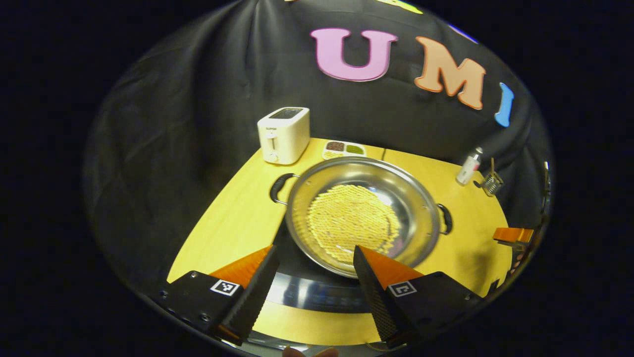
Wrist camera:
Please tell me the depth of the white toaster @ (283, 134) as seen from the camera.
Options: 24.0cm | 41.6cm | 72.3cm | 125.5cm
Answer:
41.6cm
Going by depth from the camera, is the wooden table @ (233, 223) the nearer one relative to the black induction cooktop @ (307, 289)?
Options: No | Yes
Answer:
No
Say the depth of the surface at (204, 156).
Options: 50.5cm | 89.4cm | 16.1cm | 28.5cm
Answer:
50.5cm
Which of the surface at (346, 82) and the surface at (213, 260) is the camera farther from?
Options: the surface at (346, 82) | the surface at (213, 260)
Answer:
the surface at (346, 82)
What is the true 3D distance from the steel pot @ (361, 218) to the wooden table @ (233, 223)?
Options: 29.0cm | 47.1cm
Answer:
29.0cm
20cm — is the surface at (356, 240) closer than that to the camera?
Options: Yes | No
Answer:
No
